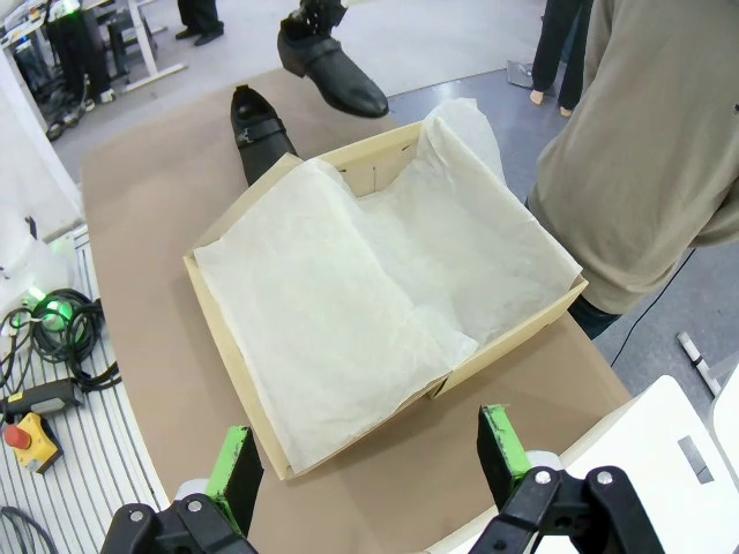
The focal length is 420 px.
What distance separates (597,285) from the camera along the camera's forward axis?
1.896 ft

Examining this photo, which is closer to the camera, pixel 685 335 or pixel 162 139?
pixel 162 139

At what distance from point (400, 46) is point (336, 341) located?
2.39 metres

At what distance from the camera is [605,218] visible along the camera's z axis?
1.642 feet

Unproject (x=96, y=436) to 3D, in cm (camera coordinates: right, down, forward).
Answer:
(-43.0, 23.8, 55.9)

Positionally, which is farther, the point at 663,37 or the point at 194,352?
the point at 194,352

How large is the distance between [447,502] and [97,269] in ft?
2.15

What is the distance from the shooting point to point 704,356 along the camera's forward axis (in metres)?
1.22

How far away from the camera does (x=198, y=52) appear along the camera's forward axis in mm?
2391

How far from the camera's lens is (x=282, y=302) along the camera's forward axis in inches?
19.51

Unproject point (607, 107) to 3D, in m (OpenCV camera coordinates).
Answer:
(0.312, -0.231, 0.438)

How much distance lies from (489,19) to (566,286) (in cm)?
278.4

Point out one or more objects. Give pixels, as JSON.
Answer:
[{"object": "tan box", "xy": [521, 341]}]

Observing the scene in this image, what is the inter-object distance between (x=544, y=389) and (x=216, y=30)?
3079 millimetres

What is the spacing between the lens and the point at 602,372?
1.669 feet

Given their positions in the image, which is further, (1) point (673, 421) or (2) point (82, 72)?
(2) point (82, 72)

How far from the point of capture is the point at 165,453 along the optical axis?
0.48 m

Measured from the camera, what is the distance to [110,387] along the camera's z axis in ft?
1.96
